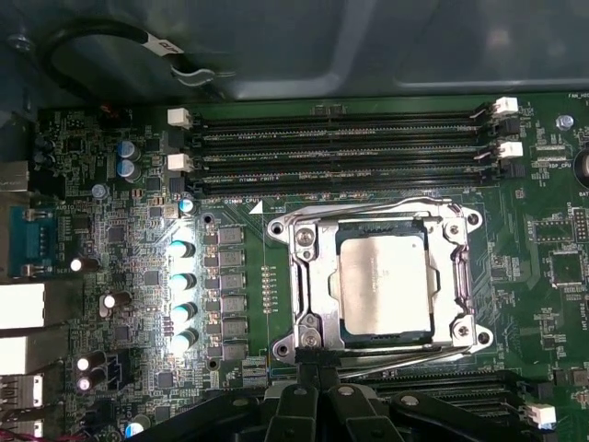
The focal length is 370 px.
Measure the width of the chip at [384, 285] from the image. No need to be exact.
Answer:
4 cm.
Between the white tag at [157, 41] and the green board at [552, 304], which is nearer the lens?
Answer:
The white tag.
What's the distance to the chip at [384, 285] from the camera position? No need to be exact.
Answer:
16 cm.
